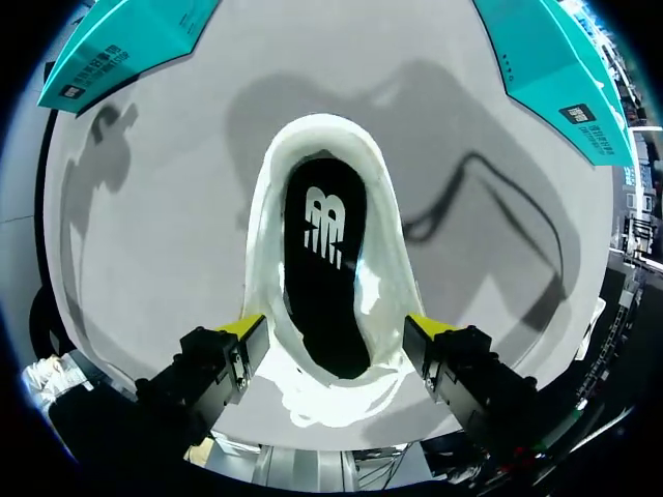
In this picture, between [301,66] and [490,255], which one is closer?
[301,66]

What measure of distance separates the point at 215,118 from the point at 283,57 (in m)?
0.095

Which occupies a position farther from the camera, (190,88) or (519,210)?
(519,210)

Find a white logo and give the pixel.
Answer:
(329,220)

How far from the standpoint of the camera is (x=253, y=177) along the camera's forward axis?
18.6cm

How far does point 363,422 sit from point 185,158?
41.9cm

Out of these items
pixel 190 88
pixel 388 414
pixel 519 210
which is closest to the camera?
pixel 190 88

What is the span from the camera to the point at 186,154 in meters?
0.177

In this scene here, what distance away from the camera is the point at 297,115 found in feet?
0.588

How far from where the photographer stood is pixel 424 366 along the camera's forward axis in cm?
8.0

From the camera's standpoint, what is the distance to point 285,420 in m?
0.238

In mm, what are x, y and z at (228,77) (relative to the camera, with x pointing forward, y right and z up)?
(165, -115, 172)

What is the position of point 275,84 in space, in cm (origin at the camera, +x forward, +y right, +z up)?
(17.1, -6.0, 15.2)

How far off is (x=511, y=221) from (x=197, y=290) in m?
0.373

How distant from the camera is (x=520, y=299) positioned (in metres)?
0.226

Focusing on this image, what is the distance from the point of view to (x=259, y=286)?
114 mm

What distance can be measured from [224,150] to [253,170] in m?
0.039

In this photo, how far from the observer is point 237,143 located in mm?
180
